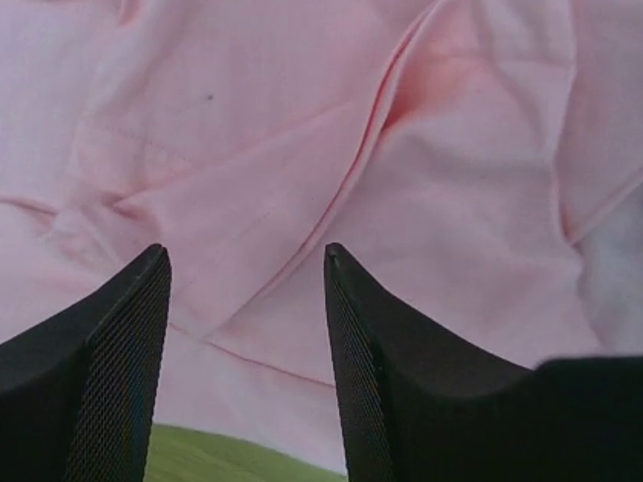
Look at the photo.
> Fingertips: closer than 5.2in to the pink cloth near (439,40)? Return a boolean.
true
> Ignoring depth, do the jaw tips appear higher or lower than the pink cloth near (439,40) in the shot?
lower
